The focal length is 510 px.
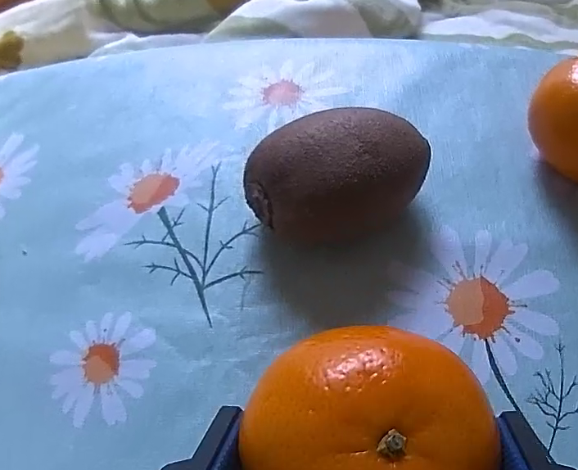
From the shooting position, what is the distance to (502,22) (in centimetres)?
59.2

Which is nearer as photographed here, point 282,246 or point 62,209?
point 282,246

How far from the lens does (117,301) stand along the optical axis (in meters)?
0.174

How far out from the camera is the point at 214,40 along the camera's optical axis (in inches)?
17.71

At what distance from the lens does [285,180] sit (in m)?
0.159

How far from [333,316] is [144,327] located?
0.213 feet

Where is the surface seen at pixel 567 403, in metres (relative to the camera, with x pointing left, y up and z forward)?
(-0.088, -0.053, 0.137)

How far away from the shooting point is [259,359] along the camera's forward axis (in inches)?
6.17

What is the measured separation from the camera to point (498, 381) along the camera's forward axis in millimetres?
144

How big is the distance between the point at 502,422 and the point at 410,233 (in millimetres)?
91

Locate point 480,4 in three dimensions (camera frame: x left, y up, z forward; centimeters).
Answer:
(-25.8, 33.7, 63.2)

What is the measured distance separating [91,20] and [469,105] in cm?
57.7

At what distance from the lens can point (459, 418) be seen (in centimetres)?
9.0

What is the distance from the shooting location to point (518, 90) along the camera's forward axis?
0.225m

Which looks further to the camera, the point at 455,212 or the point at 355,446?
the point at 455,212

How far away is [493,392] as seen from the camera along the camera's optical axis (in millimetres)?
142

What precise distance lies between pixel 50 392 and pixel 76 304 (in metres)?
0.034

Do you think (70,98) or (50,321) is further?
(70,98)

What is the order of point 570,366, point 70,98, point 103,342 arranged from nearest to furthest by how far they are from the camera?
point 570,366
point 103,342
point 70,98

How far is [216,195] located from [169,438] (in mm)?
94

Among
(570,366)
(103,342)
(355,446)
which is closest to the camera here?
(355,446)

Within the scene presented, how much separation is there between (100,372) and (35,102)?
0.563 ft

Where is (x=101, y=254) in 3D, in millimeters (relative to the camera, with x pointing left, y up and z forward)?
(73, -6, 187)
